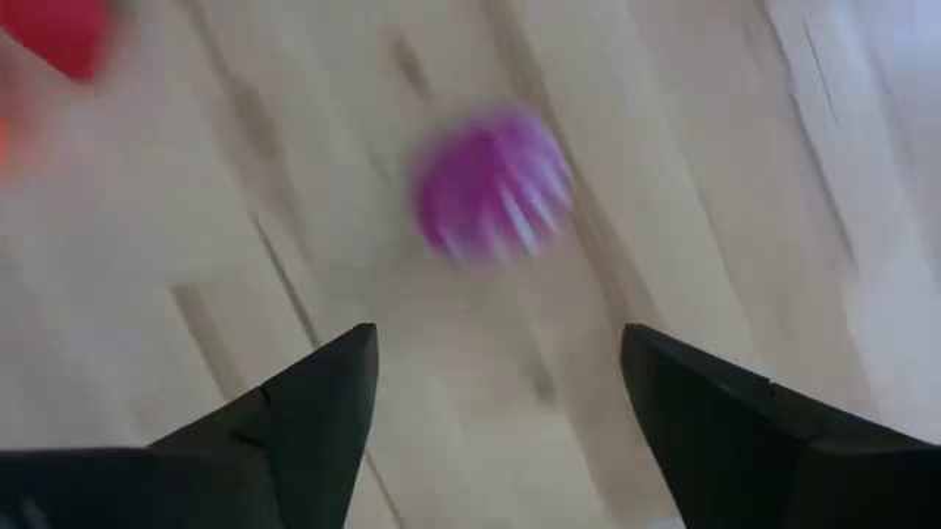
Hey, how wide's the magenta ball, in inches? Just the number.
2.5

